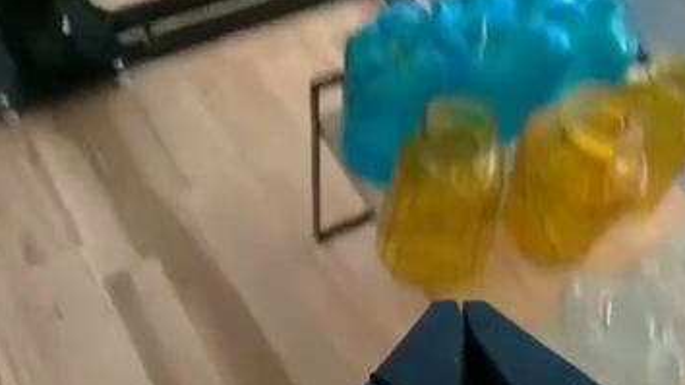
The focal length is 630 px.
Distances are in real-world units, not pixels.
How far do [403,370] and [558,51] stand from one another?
1.056 ft

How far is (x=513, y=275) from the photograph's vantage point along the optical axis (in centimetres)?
36.5

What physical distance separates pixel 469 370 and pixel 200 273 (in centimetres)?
46.2

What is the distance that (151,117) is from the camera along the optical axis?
631 mm

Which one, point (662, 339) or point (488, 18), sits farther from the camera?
point (488, 18)

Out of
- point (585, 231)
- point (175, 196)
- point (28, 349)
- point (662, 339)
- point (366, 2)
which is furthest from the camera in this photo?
point (366, 2)

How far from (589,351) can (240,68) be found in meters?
0.51

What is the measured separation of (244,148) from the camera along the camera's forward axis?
61.1cm

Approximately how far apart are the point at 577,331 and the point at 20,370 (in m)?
0.40

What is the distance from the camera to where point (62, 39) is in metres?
0.62

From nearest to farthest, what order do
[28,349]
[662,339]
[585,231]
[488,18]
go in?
[662,339], [585,231], [488,18], [28,349]

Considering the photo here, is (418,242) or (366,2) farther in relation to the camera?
(366,2)

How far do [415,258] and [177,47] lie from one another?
0.45 meters

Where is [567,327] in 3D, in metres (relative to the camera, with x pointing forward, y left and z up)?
(0.281, -0.105, -0.063)

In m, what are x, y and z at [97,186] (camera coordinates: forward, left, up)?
(0.578, 0.215, 0.004)

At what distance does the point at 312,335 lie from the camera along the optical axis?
0.49 meters

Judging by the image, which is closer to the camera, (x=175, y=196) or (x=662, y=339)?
(x=662, y=339)

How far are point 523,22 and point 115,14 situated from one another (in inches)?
19.04

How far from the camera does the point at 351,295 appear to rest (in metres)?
0.52

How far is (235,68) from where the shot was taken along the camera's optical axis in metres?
0.68

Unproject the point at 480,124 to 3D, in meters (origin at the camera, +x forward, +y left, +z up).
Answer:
(0.301, -0.068, 0.033)

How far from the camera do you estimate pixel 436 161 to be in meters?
0.31

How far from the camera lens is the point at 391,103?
0.35 metres
